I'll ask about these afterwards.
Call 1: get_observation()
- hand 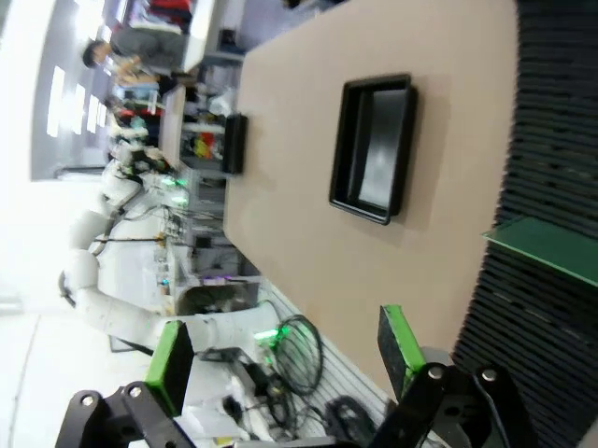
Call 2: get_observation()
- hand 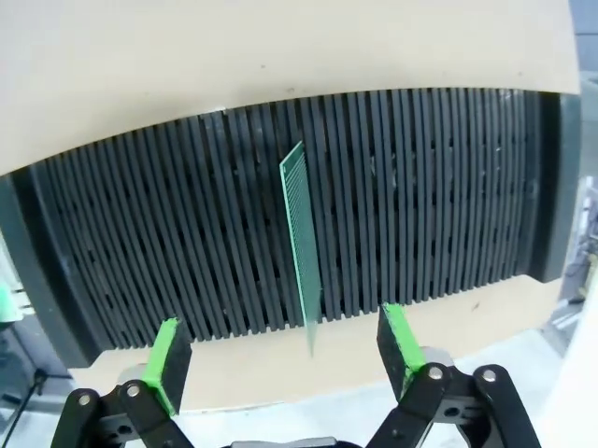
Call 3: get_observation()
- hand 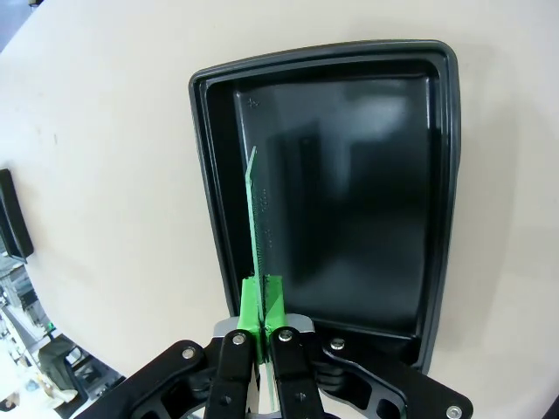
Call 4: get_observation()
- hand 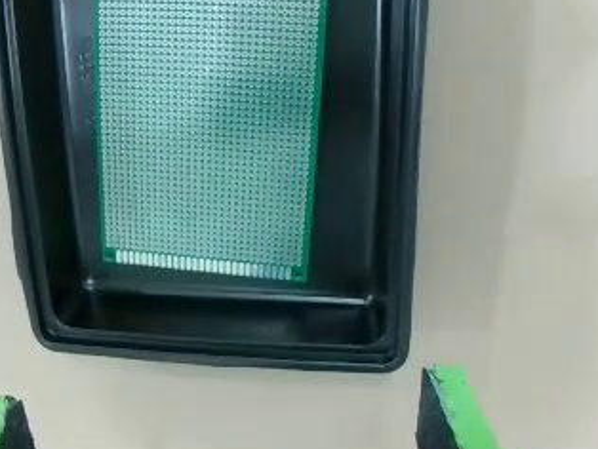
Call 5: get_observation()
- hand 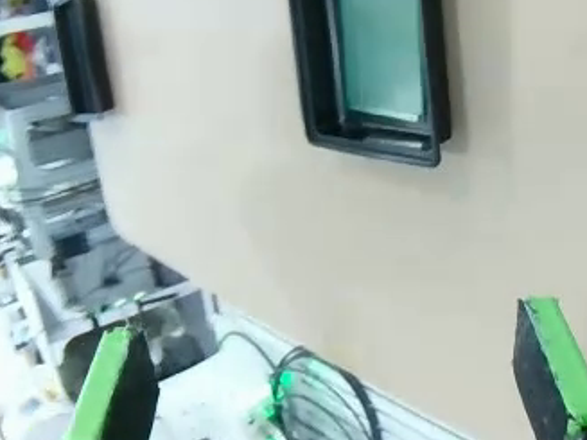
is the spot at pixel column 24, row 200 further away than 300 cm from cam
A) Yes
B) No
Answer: B
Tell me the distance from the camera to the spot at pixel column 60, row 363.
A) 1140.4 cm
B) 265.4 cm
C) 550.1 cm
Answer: B
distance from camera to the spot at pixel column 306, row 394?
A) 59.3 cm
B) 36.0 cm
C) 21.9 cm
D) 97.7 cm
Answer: D
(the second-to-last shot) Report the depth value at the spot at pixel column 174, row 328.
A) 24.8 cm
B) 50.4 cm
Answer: A
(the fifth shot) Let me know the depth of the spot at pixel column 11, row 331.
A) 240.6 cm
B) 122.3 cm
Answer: A
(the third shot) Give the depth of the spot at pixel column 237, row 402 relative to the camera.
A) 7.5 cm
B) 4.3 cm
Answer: A
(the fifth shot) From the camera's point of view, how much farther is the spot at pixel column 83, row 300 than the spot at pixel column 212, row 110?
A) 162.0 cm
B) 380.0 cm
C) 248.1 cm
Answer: C
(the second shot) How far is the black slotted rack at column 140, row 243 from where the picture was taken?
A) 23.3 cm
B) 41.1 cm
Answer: A
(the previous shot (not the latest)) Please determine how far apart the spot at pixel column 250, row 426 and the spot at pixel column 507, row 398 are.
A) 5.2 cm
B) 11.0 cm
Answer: B
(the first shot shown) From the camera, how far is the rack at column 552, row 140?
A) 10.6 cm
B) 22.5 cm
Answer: B
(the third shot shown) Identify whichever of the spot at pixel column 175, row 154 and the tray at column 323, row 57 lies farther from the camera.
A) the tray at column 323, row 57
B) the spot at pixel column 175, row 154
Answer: B
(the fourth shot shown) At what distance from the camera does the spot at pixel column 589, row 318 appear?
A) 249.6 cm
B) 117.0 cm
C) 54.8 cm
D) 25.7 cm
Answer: D
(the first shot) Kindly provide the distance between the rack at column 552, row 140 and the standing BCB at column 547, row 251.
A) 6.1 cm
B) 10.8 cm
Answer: B
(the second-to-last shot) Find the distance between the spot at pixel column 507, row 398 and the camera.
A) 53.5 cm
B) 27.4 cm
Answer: B
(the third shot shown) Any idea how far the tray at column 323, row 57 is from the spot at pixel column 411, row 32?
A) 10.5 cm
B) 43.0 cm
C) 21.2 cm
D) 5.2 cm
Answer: D
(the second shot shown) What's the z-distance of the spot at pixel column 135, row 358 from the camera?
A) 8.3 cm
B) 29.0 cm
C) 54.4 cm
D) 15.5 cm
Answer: B
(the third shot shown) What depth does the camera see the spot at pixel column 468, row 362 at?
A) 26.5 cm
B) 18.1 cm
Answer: B
